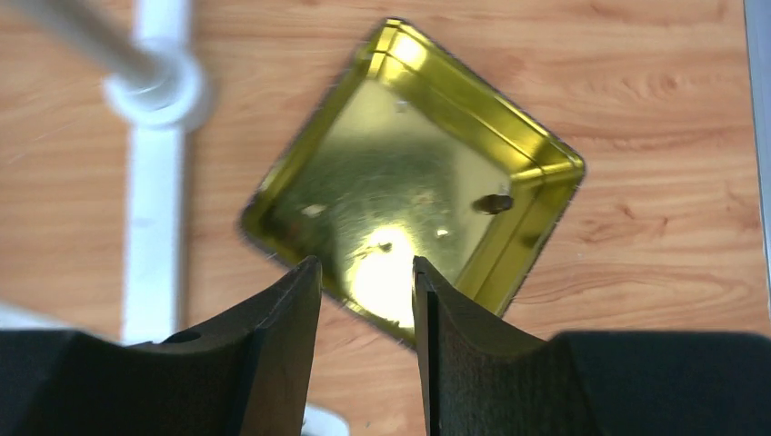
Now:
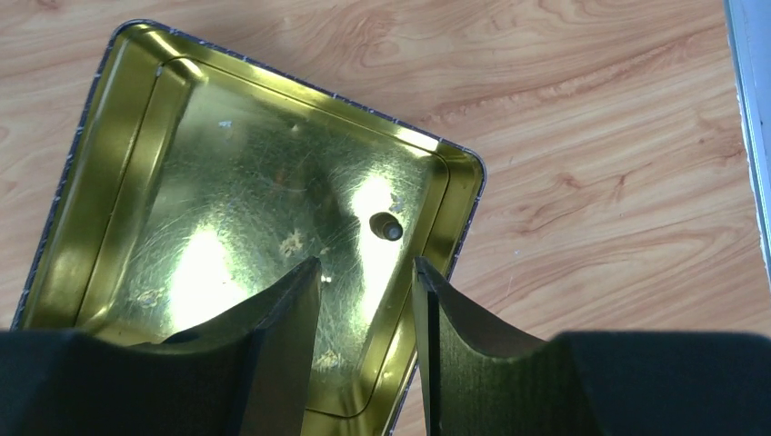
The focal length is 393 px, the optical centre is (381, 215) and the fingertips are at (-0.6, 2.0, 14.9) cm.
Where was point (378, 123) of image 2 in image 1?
[509, 127]
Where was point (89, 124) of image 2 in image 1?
[339, 83]
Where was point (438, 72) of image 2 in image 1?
[548, 108]
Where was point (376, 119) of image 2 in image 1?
[516, 119]
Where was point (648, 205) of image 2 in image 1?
[683, 247]
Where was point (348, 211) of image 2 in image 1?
[467, 187]
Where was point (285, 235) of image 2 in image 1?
[420, 192]
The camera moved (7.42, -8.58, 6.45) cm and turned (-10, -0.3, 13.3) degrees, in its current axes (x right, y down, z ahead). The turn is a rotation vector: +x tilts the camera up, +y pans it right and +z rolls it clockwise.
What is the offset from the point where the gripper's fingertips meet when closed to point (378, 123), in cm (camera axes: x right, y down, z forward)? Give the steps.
In image 1: (509, 127)
Lens distortion: small
Corrected for the turn = (509, 127) rotated by (10, 0.3, -13.3) degrees = (486, 22)
Shift in x = 486 - 378 = 108 px
Pixels from centre = 486 - 381 = 105 px
Depth = (focal length * move right - pixels from centre * move ahead) / shift = (393 * 7.42 - 105 * 6.45) / 108 = (2916.06 - 677.25) / 108 = 2238.81 / 108 = 20.7 cm
Right of the camera = (x - centre x) * depth / focal length = (378 - 381) * 20.7 / 393 = -0.2 cm
Down from the camera = (y - centre y) * depth / focal length = (123 - 215) * 20.7 / 393 = -4.8 cm
Offset = (right, down, depth) - fingertips = (-0.2, -4.8, 20.7) - (-0.6, 2.0, 14.9) = (0.4, -6.8, 5.8) cm
Between the fingers? no
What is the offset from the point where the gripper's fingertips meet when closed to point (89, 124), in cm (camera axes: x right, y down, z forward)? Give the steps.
In image 1: (339, 83)
Lens distortion: small
Corrected for the turn = (339, 83) rotated by (10, 0.3, -13.3) degrees = (298, 16)
Shift in x = 298 - 89 = 209 px
Pixels from centre = 298 - 381 = -83 px
Depth = (focal length * move right - pixels from centre * move ahead) / shift = (393 * 7.42 - (-83) * 6.45) / 209 = (2916.06 - (-535.35)) / 209 = 3451.41 / 209 = 16.5 cm
Right of the camera: about -12.4 cm
Down from the camera: about -3.9 cm
Offset = (right, down, depth) - fingertips = (-12.4, -3.9, 16.5) - (-0.6, 2.0, 14.9) = (-11.8, -5.9, 1.6) cm
Between the fingers? no
